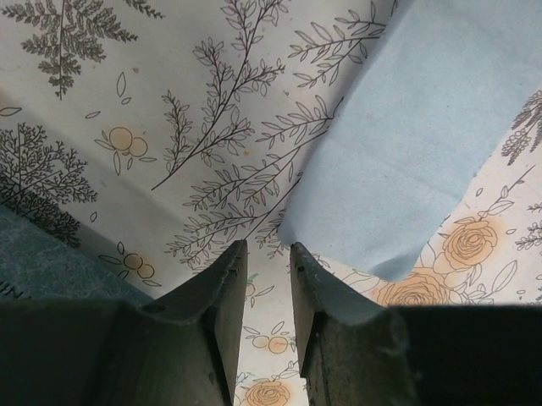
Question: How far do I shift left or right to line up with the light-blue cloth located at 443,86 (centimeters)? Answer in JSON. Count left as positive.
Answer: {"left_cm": -7.2}

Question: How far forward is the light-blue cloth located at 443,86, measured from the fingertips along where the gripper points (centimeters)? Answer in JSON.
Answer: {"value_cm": 4.3}

